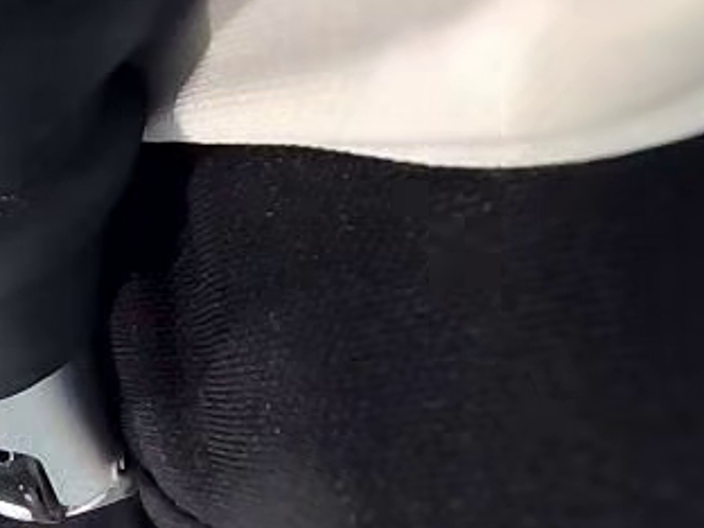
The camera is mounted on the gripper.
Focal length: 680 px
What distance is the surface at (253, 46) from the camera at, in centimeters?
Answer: 6.3
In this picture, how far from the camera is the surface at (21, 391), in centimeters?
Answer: 7.4
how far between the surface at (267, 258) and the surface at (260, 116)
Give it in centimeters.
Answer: 1.5
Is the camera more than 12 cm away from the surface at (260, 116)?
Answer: No.
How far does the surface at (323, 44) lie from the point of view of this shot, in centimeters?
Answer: 6.1
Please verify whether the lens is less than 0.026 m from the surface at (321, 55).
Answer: No.
